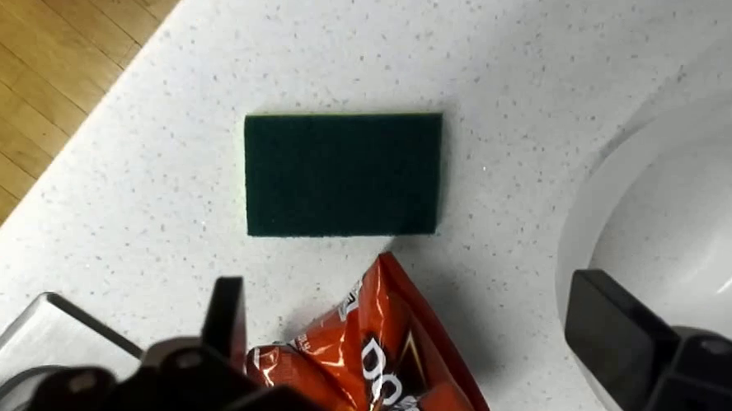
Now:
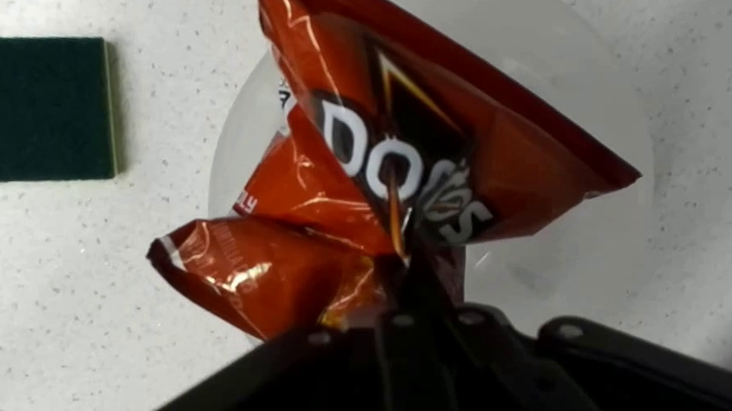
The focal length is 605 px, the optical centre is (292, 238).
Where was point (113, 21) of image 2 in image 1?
[442, 95]
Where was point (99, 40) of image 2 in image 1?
[439, 116]
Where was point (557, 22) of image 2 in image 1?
out of view
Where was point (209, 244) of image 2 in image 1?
moved
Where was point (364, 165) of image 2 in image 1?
moved
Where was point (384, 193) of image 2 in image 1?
moved
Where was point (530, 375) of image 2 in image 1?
on the gripper
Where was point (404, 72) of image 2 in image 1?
moved
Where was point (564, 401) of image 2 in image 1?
on the gripper
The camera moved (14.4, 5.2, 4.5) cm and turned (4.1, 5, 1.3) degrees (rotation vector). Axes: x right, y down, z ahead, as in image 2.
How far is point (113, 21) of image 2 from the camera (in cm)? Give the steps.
Match in image 1: (442, 95)
Lens distortion: small
Without the rotation = (442, 95) rotated by (-4.1, -5, -1.3) degrees = (383, 139)
Shift in x = 383 − 113 = 270 px
Pixels from centre = 383 − 292 = 91 px
Depth = (focal length × move right − pixels from centre × move ahead) ÷ shift = (605 × 14.4 − 91 × 4.5) ÷ 270 = (8712 − 409.5) ÷ 270 = 8302.5 ÷ 270 = 30.8 cm
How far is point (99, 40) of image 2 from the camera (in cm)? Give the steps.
Match in image 1: (439, 116)
Lens distortion: small
Without the rotation = (439, 116) rotated by (-4.1, -5, -1.3) degrees = (380, 160)
Shift in x = 380 − 99 = 281 px
Pixels from centre = 380 − 292 = 88 px
Depth = (focal length × move right − pixels from centre × move ahead) ÷ shift = (605 × 14.4 − 88 × 4.5) ÷ 281 = (8712 − 396) ÷ 281 = 8316 ÷ 281 = 29.6 cm
